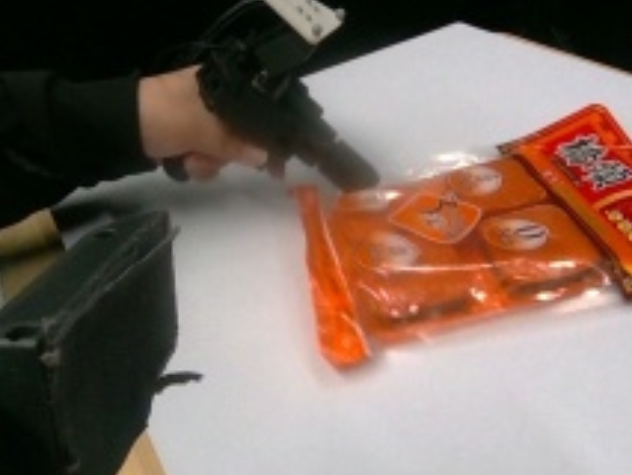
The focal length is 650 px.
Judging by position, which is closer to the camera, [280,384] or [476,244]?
[280,384]

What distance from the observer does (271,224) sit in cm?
46.9

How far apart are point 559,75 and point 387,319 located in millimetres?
356

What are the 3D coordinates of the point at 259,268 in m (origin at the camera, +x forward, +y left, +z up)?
(0.430, 0.036, -0.020)

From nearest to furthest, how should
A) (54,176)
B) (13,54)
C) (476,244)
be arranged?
(476,244), (54,176), (13,54)

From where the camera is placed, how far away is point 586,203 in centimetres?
40.6

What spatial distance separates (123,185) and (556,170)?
0.35 metres

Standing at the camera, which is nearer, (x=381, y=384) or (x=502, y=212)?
(x=381, y=384)

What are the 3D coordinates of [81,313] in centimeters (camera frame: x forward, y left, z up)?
(7.1, 2.5, -0.8)

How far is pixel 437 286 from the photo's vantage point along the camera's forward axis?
38.2 cm

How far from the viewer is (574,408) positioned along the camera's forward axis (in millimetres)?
302

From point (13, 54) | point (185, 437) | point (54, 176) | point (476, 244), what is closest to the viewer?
point (185, 437)

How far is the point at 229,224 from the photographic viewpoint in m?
0.48

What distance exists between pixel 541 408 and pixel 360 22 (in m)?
1.28

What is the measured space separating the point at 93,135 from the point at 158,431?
0.666 ft

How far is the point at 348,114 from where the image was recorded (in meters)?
0.60

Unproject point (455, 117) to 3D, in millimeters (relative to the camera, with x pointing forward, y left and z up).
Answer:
(562, -124, 106)

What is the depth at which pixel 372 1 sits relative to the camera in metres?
1.45

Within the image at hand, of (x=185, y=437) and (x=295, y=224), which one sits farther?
(x=295, y=224)

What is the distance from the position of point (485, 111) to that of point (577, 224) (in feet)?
0.64

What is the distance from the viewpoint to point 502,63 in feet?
2.10

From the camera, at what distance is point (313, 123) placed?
0.43 m

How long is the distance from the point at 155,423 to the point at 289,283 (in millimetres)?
118
